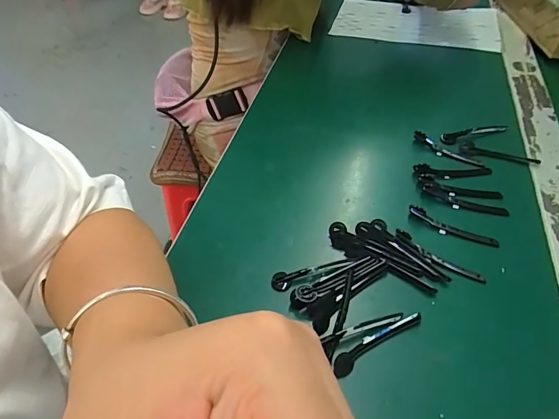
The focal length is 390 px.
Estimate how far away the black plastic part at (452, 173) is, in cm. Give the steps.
Endpoints: (412, 169), (490, 174)
Physical span ≈ 7.4 cm
Apparent span = √((490 - 412)² + (174 - 169)²) = 78 px
Depth = focal length × physical span / apparent span = 390 × 7.4 / 78 = 37.0 cm
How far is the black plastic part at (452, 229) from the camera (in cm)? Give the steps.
Endpoints: (408, 209), (497, 247)
Physical span ≈ 8.0 cm
Apparent span = √((497 - 408)² + (247 - 209)²) = 97 px
Depth = focal length × physical span / apparent span = 390 × 8.0 / 97 = 32.2 cm
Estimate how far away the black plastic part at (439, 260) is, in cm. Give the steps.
Endpoints: (395, 233), (484, 283)
Physical span ≈ 8.0 cm
Apparent span = √((484 - 395)² + (283 - 233)²) = 102 px
Depth = focal length × physical span / apparent span = 390 × 8.0 / 102 = 30.6 cm
